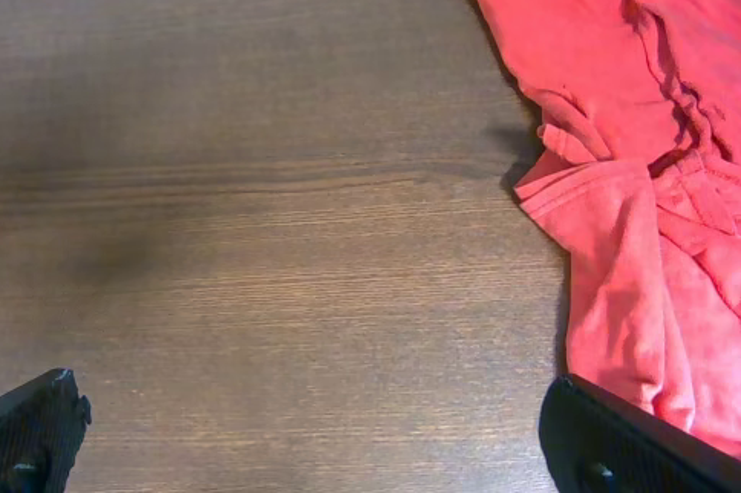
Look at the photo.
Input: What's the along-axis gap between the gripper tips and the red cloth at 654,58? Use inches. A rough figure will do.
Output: 14
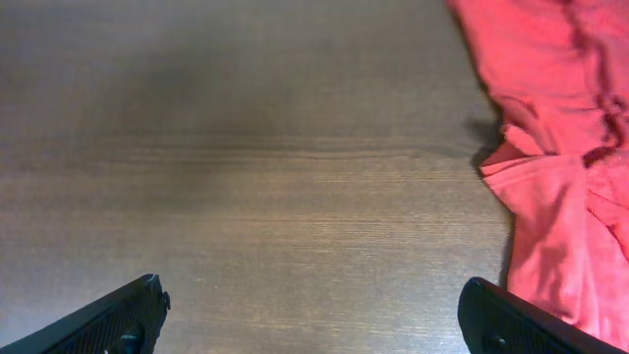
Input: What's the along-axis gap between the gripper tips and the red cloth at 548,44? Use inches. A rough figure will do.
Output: 13
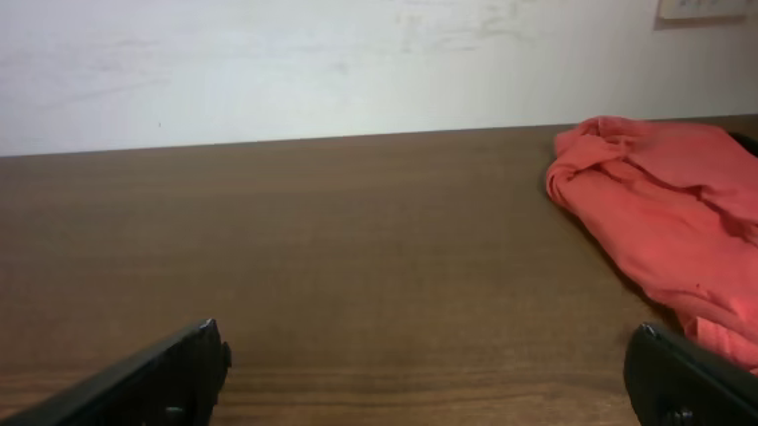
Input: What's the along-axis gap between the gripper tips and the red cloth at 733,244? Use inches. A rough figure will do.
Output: 9
